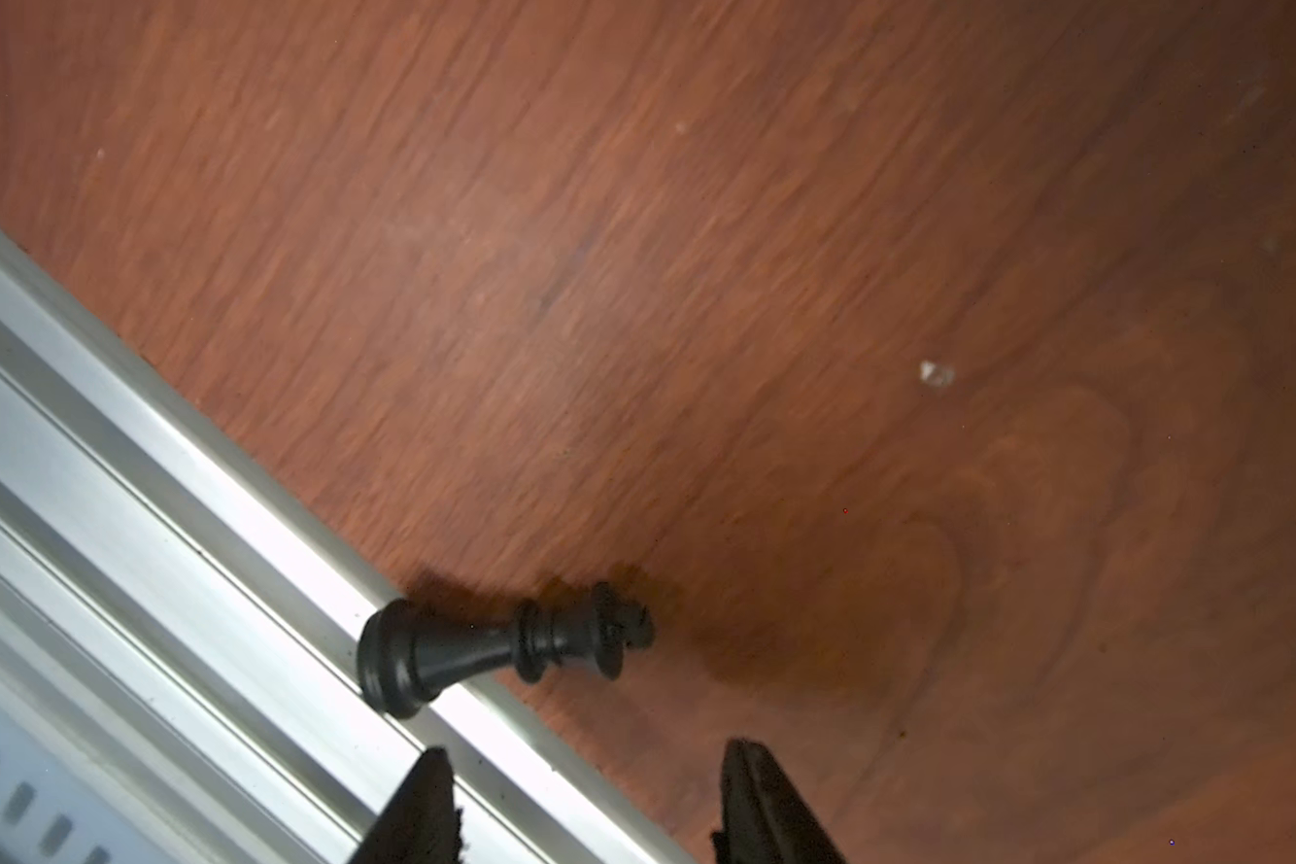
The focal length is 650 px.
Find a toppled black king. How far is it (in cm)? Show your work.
Position in the image: (496, 644)
Endpoints: (355, 667), (648, 611)
Size in the image = sqrt((648 - 355)**2 + (667 - 611)**2) = 298 px
Physical size ~ 5.3 cm
Distance from the camera = focal length * physical size / size in the image = 650 * 5.3 / 298 = 11.6 cm
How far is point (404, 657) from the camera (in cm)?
11.3
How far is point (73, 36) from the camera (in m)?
0.10
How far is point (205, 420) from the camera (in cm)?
11.9
